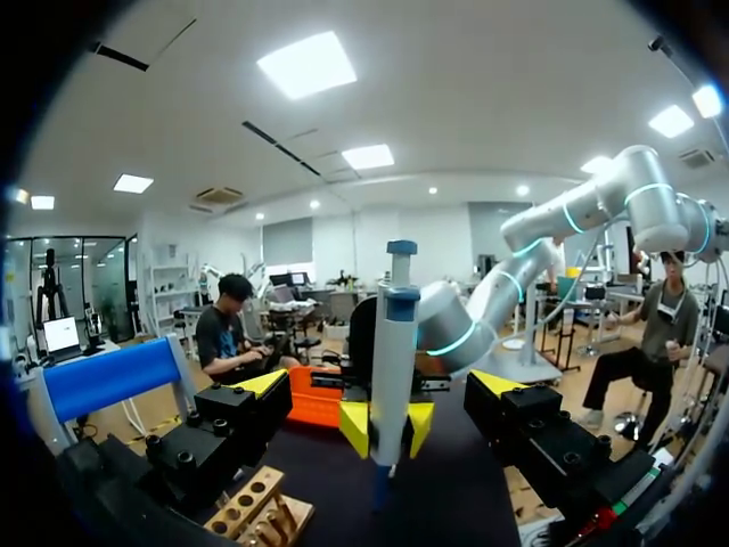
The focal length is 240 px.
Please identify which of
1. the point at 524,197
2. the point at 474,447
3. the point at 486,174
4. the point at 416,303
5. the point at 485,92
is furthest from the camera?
the point at 524,197

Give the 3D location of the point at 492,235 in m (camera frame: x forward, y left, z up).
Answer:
(4.942, -2.633, 1.130)

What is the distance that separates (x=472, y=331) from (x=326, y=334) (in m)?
3.748

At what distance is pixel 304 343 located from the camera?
254.0cm

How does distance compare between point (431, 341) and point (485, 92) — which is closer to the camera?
point (431, 341)

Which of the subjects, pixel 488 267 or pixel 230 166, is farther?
pixel 488 267

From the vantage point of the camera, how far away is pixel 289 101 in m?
1.564

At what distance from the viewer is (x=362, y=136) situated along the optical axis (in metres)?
2.379

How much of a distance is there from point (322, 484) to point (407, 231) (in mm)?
5205

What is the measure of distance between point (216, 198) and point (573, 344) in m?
6.158

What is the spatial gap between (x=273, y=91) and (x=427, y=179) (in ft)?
9.196

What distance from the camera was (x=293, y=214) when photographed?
5.300 m

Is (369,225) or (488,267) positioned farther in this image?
(369,225)

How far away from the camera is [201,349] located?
46.42 inches

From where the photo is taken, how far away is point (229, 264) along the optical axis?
5.047 m

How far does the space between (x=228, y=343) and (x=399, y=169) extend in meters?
3.276

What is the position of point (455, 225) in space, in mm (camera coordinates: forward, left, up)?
(5061, -1754, 1338)

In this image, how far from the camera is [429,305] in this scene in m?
0.374

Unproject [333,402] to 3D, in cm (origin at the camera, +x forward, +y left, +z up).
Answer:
(46.1, 9.0, -24.7)

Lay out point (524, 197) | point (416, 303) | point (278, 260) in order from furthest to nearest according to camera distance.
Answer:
point (278, 260) > point (524, 197) > point (416, 303)

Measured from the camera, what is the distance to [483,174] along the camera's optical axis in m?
3.308

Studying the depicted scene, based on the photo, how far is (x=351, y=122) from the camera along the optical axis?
2.070 m

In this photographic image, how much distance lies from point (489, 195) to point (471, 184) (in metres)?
0.943
